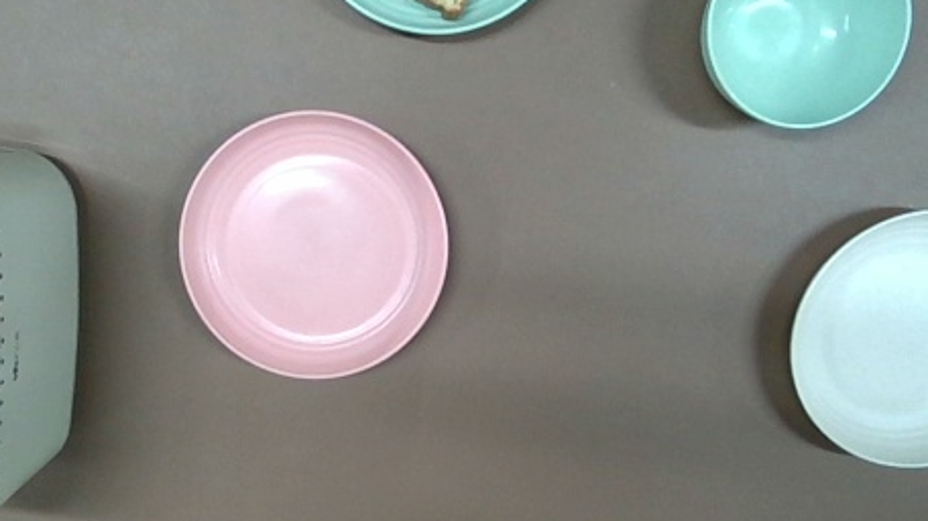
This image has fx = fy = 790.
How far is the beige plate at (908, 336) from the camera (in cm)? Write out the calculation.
True span ≈ 19.2 cm
Edges: (902, 214), (902, 467)
Apparent span = 467 - 214 = 253 px
Depth = focal length * true span / apparent span = 790 * 19.2 / 253 = 60.0 cm
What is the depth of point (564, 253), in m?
0.601
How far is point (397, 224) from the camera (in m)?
0.597
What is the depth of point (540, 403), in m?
0.620
